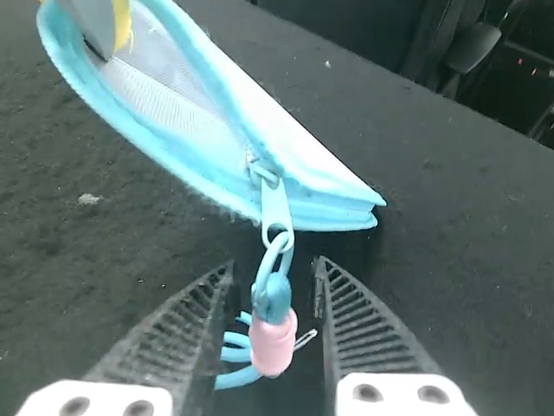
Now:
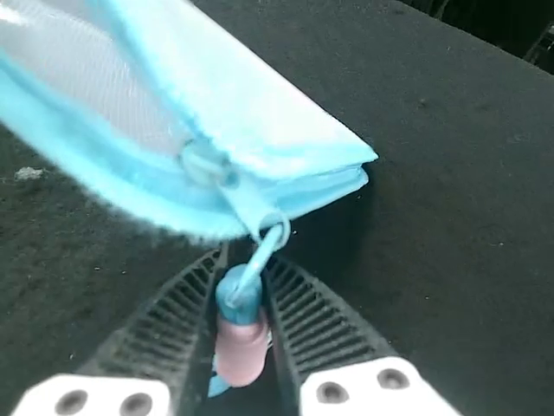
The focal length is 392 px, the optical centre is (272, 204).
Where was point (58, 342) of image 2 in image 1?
[104, 340]
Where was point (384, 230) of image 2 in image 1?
[391, 268]
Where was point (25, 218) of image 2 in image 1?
[83, 236]
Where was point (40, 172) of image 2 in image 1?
[97, 199]
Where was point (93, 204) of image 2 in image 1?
[141, 227]
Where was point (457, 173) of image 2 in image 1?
[457, 224]
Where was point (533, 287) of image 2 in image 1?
[527, 327]
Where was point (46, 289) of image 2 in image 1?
[96, 295]
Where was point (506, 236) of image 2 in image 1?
[502, 281]
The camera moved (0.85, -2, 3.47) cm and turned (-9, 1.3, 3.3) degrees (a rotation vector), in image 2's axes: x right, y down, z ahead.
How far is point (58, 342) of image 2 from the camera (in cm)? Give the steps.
In image 1: (104, 340)
Lens distortion: small
With the camera's turn undone = (104, 340) rotated by (9, -1.3, -3.3) degrees = (107, 284)
Disparity in y = 284 - 342 = -58 px
Pixels from centre = 284 - 204 = 80 px
Depth = (focal length * move down - pixels from centre * move ahead) / disparity = (392 * (-2) - 80 * 3.47) / (-58) = (-784 - 277.6) / (-58) = -1061.6 / (-58) = 18.3 cm
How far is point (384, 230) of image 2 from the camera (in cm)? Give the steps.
In image 1: (391, 268)
Lens distortion: small
With the camera's turn undone = (391, 268) rotated by (9, -1.3, -3.3) degrees = (382, 199)
Disparity in y = 199 - 230 = -31 px
Pixels from centre = 199 - 204 = -5 px
Depth = (focal length * move down - pixels from centre * move ahead) / disparity = (392 * (-2) - (-5) * 3.47) / (-31) = (-784 - (-17.35)) / (-31) = -766.65 / (-31) = 24.7 cm
